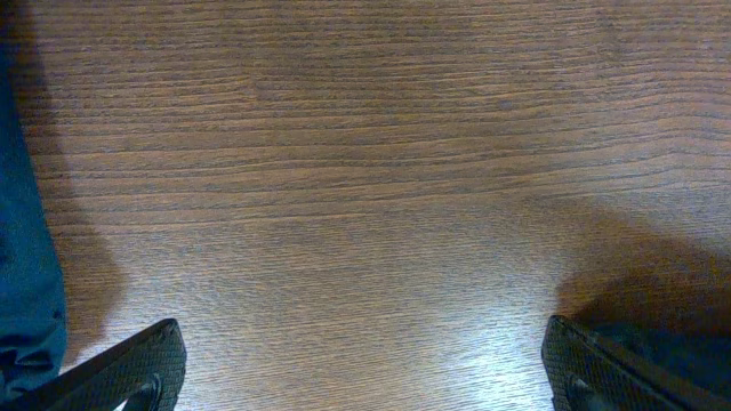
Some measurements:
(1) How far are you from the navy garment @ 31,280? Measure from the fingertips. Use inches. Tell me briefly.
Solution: About 5.6 in.
